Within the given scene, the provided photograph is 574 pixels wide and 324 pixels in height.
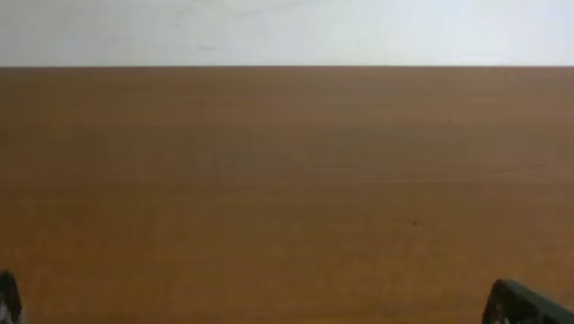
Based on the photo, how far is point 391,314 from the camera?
310mm

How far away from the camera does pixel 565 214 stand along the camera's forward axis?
398 millimetres

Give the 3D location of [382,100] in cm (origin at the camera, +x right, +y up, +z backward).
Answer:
(10.7, 7.0, -55.3)

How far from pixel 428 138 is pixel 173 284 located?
29.1cm

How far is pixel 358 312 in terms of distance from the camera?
12.20 inches

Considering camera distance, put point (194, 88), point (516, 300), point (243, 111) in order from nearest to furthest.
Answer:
point (516, 300)
point (243, 111)
point (194, 88)

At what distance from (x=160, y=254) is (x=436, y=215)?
0.698 feet

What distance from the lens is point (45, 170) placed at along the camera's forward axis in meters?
0.419

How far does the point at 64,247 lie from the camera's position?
0.344 metres

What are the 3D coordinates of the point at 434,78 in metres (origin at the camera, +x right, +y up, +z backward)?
(0.183, 0.105, -0.609)

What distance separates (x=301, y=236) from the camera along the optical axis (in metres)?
0.365

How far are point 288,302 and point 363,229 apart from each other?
0.299 ft

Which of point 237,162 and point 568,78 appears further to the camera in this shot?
point 568,78

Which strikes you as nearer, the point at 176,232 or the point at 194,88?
the point at 176,232

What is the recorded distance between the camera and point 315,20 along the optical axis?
0.596 metres

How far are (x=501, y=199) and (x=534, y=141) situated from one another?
4.63 inches

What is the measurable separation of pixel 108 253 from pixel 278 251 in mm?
121

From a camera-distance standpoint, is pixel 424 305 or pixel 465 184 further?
pixel 465 184

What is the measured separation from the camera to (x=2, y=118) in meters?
0.493

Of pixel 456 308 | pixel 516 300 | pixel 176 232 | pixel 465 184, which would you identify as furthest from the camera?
pixel 465 184

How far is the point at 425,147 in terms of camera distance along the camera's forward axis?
47.4 centimetres

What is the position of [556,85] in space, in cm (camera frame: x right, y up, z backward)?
(33.0, 9.4, -60.3)

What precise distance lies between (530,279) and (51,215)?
0.350 m
